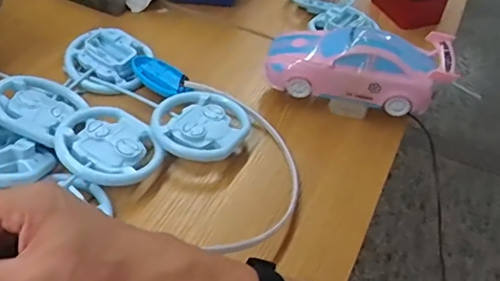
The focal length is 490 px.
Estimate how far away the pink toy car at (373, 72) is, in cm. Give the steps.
Edges: (265, 75), (459, 75)
True size ~ 22.5 cm
Apparent size = 459 - 265 = 194 px
Depth = focal length * true size / apparent size = 490 * 22.5 / 194 = 56.8 cm
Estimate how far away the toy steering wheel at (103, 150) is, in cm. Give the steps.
Edges: (54, 150), (164, 150)
True size ~ 11.1 cm
Apparent size = 164 - 54 = 110 px
Depth = focal length * true size / apparent size = 490 * 11.1 / 110 = 49.4 cm
